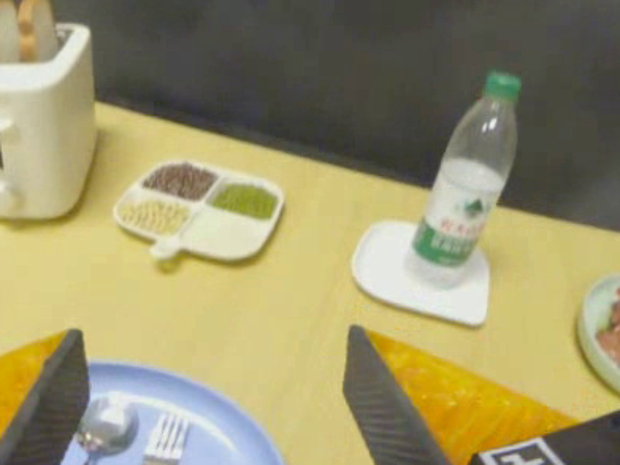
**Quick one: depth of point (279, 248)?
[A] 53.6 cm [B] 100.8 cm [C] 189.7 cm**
[A] 53.6 cm

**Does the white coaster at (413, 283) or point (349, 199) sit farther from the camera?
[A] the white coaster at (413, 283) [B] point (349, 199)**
[B] point (349, 199)

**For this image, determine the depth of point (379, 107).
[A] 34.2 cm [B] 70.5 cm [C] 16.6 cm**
[B] 70.5 cm

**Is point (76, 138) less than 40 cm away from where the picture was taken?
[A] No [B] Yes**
[A] No

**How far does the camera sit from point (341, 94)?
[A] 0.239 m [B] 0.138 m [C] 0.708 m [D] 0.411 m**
[C] 0.708 m

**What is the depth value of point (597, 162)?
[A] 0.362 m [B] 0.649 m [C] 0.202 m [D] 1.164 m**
[B] 0.649 m

